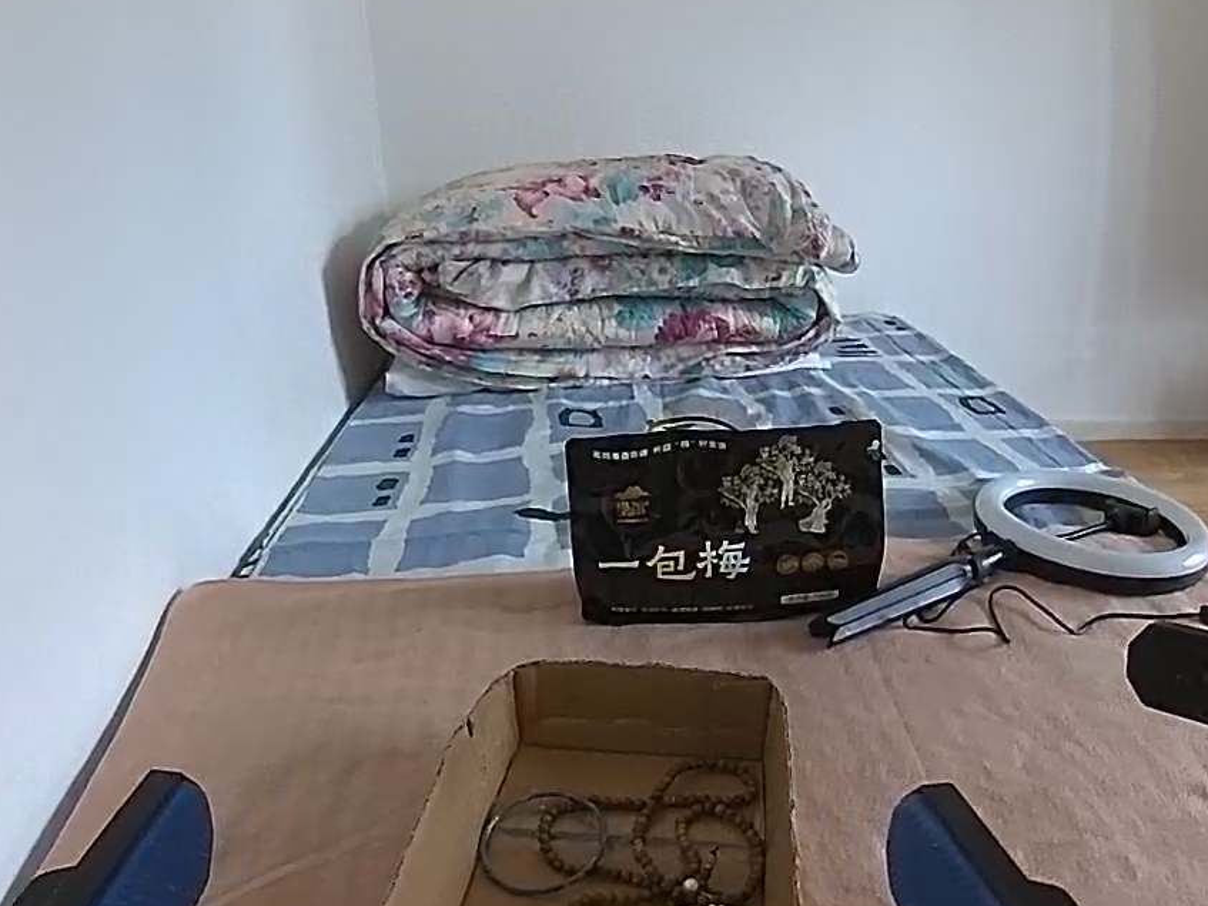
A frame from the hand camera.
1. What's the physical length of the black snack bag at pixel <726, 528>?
236 mm
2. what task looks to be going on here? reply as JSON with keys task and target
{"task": "picking items from or placing items into an open container", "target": "cardboard box holding beads and a thin ring"}
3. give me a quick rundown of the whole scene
A bed against white walls has a blue patterned sheet, a brown cover at the near end and a floral quilt at the far end. On the brown cover are an open cardboard box with a bead string and a thin ring inside, a black printed bag, and a ring light with a small tripod and cable. Two blue and black gripper fingers show at the bottom edge.
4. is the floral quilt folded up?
Yes, it's folded into a thick bundle at the far end of the bed.
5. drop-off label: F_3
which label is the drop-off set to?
The drop-off label is F_3.
